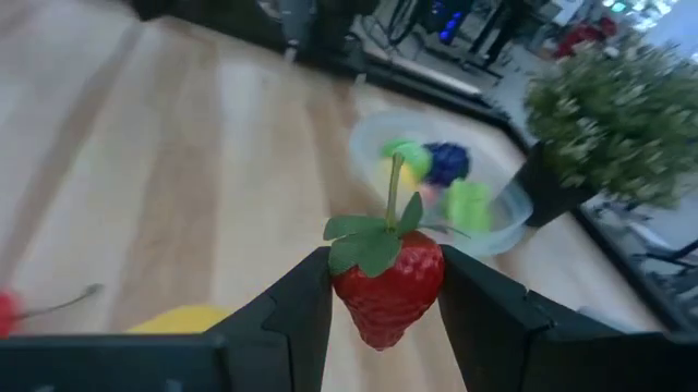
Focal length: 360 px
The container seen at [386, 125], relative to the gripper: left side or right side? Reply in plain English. Easy: right.
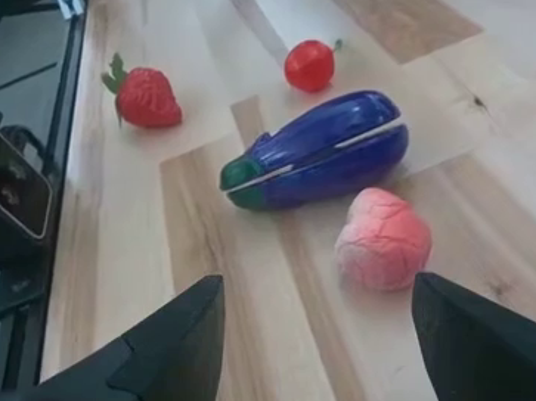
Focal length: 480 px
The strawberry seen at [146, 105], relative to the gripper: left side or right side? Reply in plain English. Easy: left.
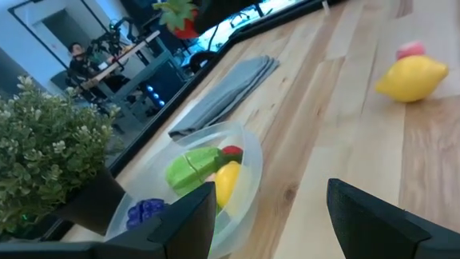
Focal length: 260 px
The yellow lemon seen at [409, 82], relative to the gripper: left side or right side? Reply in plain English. Easy: right.
